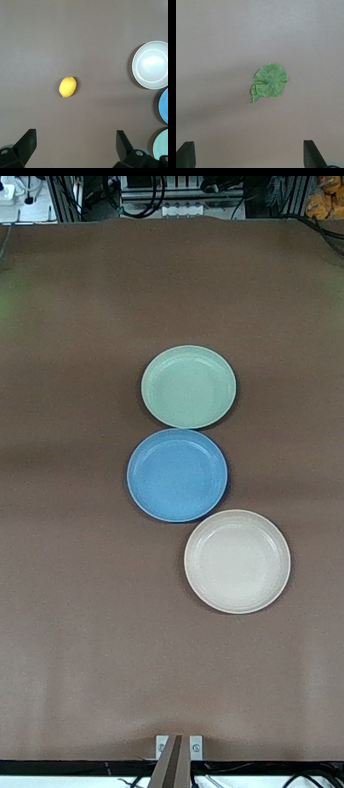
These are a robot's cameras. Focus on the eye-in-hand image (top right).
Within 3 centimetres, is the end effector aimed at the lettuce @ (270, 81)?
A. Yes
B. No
B
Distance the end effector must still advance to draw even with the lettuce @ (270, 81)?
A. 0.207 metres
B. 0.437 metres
B
